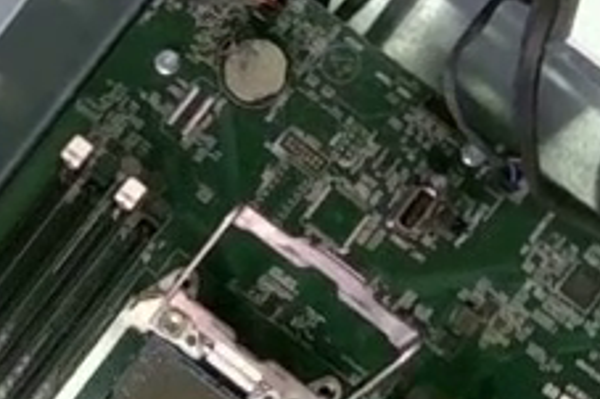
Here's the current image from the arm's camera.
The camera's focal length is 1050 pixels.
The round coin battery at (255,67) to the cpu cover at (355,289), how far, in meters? About 0.076 meters.
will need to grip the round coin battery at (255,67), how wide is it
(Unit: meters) About 0.021 meters.
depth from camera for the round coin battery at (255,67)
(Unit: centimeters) About 32.7 centimeters.
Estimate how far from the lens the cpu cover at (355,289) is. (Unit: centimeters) About 32.6 centimeters.
